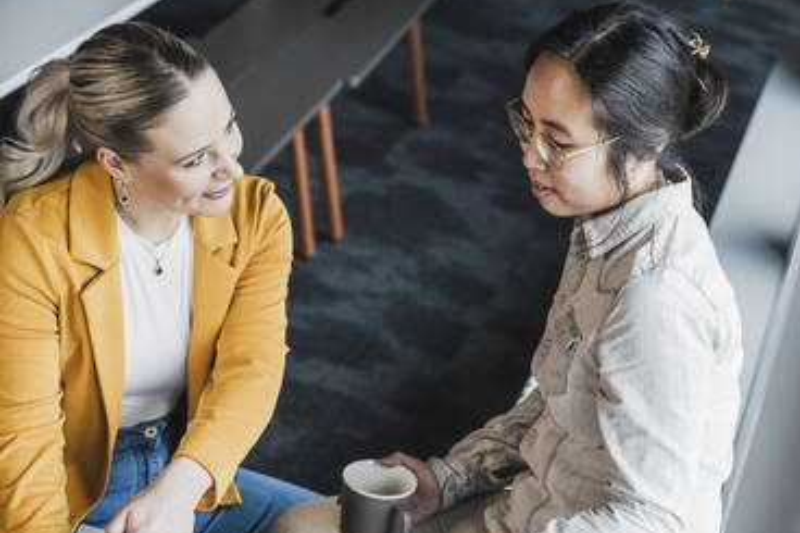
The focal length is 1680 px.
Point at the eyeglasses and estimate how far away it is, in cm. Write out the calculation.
Location: (542, 142)
Edge pixels: (505, 112), (577, 155)
Size in the image = √((577 - 505)² + (155 - 112)²) = 84 px
Real size ≈ 10.4 cm
Distance = focal length · real size / size in the image = 1680 · 10.4 / 84 = 208.0 cm
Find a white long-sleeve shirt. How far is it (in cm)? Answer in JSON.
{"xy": [614, 431], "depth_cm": 200.4}
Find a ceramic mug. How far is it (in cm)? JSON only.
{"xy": [375, 503], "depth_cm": 216.2}
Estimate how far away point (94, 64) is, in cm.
206.8
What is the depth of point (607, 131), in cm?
205.0
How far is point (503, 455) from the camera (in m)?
2.36
